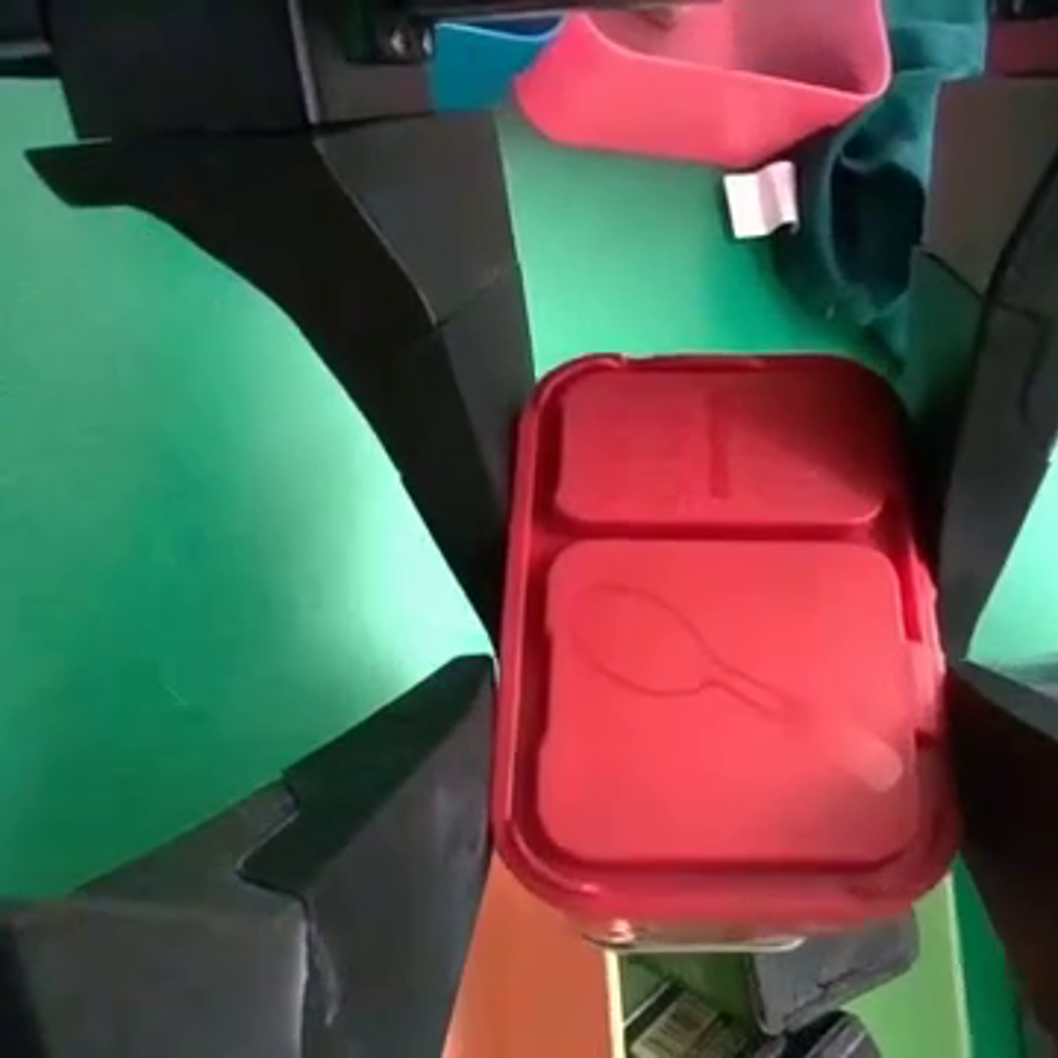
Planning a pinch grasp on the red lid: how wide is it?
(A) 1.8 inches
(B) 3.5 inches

A

